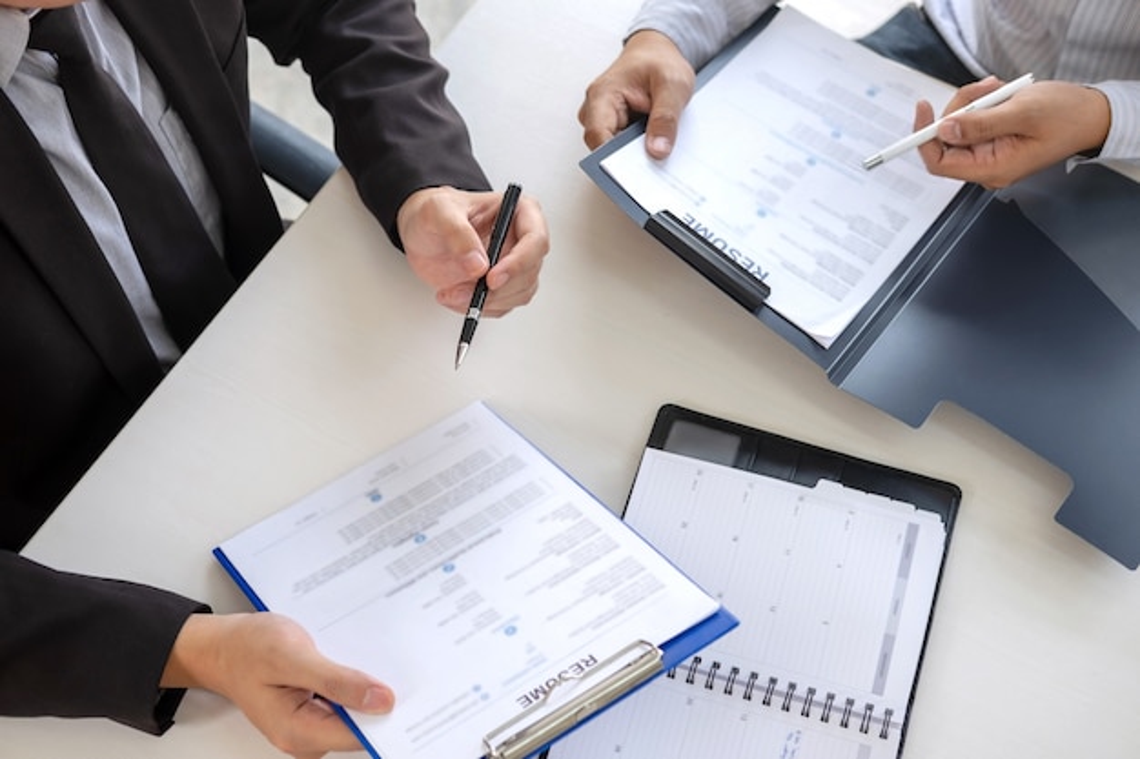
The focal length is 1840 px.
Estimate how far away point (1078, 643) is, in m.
1.197
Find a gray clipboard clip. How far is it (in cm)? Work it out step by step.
Location: (709, 261)
Edge pixels: (649, 217), (763, 303)
Size in pixels = √((763 − 649)² + (303 − 217)²) = 143 px
Physical size ≈ 10.1 cm
Depth = focal length × physical size ÷ size in pixels = 1840 × 10.1 ÷ 143 = 130.0 cm
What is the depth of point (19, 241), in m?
1.220
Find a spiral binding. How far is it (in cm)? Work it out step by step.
Location: (787, 696)
Edge pixels: (669, 670), (895, 725)
Size in pixels = √((895 − 669)² + (725 − 670)²) = 233 px
Physical size ≈ 14.8 cm
Depth = focal length × physical size ÷ size in pixels = 1840 × 14.8 ÷ 233 = 116.9 cm
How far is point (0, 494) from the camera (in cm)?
132.4
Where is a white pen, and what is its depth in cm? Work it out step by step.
Location: (936, 124)
Edge pixels: (864, 166), (1031, 77)
Size in pixels = √((1031 − 864)² + (166 − 77)²) = 189 px
Physical size ≈ 13.8 cm
Depth = focal length × physical size ÷ size in pixels = 1840 × 13.8 ÷ 189 = 134.3 cm
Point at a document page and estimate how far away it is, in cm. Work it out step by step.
Location: (798, 168)
Edge pixels: (711, 80), (893, 270)
Size in pixels = √((893 − 711)² + (270 − 80)²) = 263 px
Physical size ≈ 19.3 cm
Depth = focal length × physical size ÷ size in pixels = 1840 × 19.3 ÷ 263 = 135.0 cm
